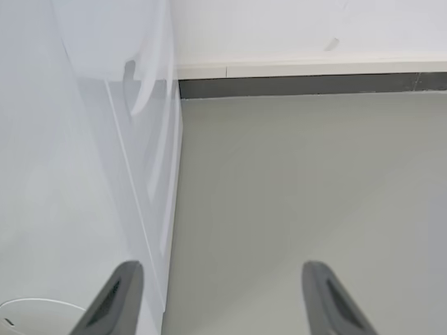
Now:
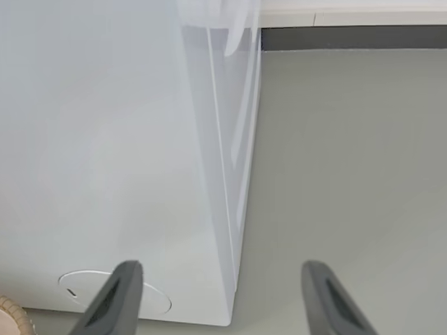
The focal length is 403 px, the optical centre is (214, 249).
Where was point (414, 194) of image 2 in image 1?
[317, 217]
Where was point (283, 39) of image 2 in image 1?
[200, 89]
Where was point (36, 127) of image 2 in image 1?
out of view
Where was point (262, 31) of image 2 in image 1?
[179, 82]
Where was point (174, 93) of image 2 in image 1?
[84, 142]
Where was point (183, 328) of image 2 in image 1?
out of view
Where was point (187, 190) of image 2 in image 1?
[105, 217]
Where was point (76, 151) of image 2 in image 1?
[8, 190]
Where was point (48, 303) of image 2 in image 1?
out of view
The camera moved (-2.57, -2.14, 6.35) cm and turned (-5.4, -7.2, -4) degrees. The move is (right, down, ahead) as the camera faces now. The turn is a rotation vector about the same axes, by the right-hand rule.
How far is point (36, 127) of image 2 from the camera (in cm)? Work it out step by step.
Same point in image 1: out of view, so can't triangulate
Depth by eye ≈ 22.7 cm
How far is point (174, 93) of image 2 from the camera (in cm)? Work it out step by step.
Same point in image 1: (84, 142)
Lens distortion: small
Corrected for the turn = (84, 142) rotated by (5.4, 7.2, 4) degrees = (144, 97)
Parallax in x = 144 - 174 = -30 px
Pixels from centre = 144 - 214 = -70 px
Depth = (focal length * move right - pixels from centre * move ahead) / parallax = (403 * (-2.57) - (-70) * 6.35) / (-30) = (-1035.71 - (-444.5)) / (-30) = -591.21 / (-30) = 19.7 cm
